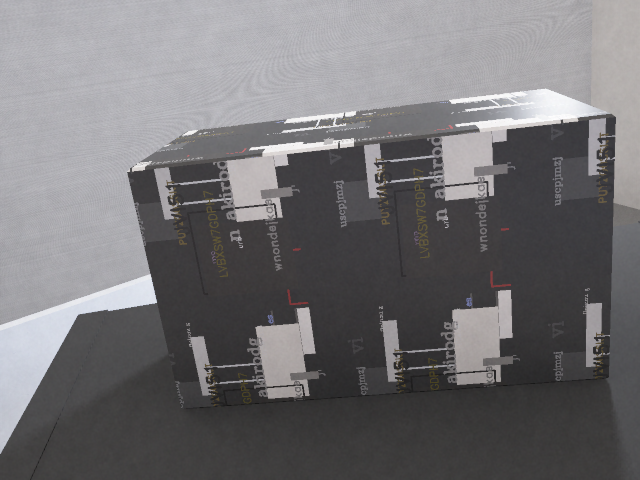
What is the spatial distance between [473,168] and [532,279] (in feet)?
0.116

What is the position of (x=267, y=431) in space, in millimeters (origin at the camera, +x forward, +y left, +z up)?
(175, 15, -53)

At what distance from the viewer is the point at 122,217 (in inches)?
118.12

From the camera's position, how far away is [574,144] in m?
0.157

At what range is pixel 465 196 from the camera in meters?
0.163

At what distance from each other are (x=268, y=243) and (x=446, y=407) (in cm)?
6.7

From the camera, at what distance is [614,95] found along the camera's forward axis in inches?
144.13

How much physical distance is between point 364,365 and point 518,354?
43mm

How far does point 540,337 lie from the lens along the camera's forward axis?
6.89 inches

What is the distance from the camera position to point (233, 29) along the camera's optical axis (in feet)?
9.715

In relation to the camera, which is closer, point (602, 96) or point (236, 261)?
point (236, 261)

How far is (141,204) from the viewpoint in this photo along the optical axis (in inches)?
6.67

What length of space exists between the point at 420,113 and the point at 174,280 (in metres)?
0.089

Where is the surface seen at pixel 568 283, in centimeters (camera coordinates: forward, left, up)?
(16.9, -6.7, -1.2)

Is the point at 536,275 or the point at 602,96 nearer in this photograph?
the point at 536,275

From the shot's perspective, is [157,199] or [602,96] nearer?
[157,199]

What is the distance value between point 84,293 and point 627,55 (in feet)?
10.393

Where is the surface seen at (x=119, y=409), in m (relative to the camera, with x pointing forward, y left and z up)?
(0.196, 0.062, -0.053)

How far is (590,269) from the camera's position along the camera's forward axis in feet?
0.549

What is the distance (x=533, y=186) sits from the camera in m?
0.161

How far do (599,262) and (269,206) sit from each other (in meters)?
0.089
